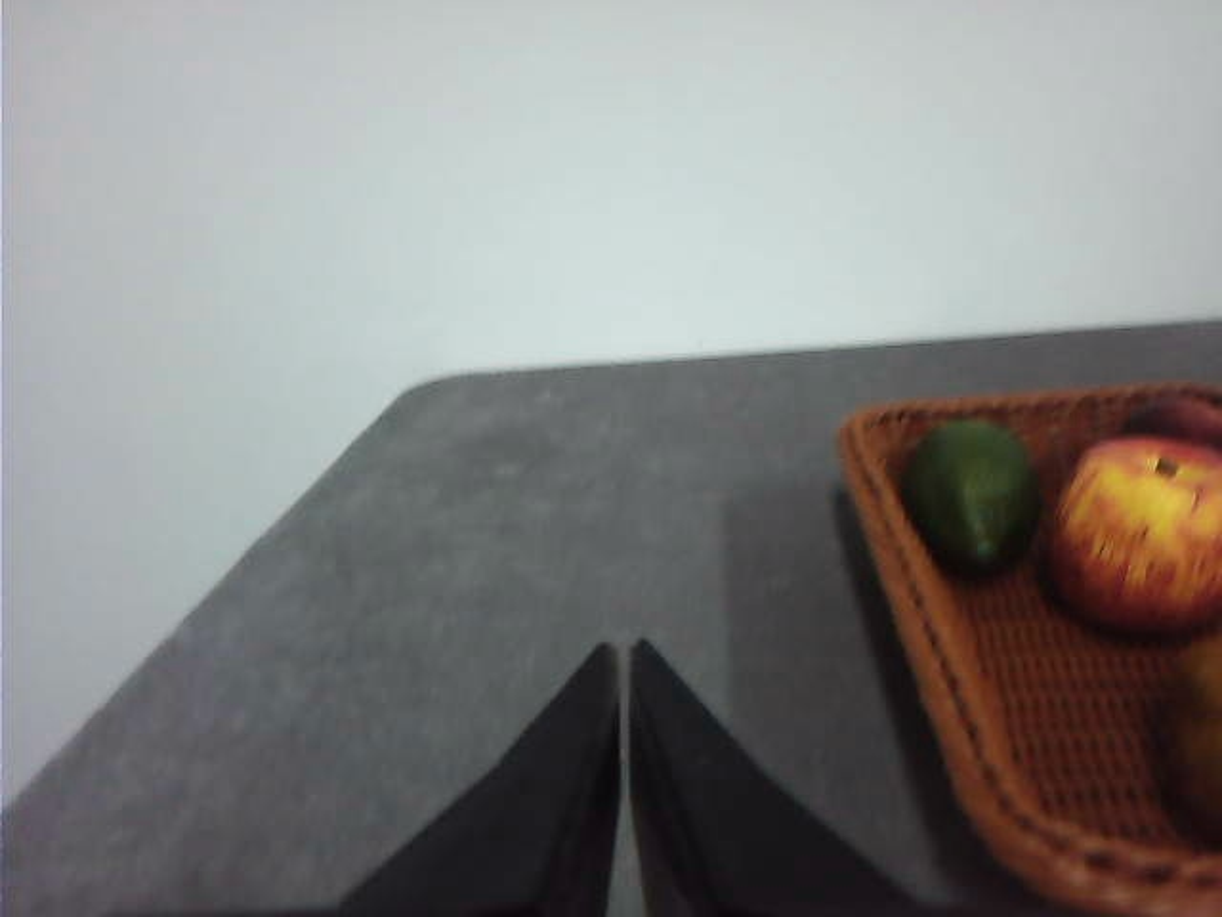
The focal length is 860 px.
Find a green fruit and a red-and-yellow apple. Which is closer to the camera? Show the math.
Green fruit: pixel (969, 476), depth ≈ 37.1 cm
Red-and-yellow apple: pixel (1135, 549), depth ≈ 31.1 cm
Compare the depths: 31.1 < 37.1
Answer: red-and-yellow apple
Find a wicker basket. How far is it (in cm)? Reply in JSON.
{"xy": [1041, 702], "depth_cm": 31.2}
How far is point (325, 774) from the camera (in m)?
0.329
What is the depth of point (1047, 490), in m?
0.419
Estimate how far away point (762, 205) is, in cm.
68.8
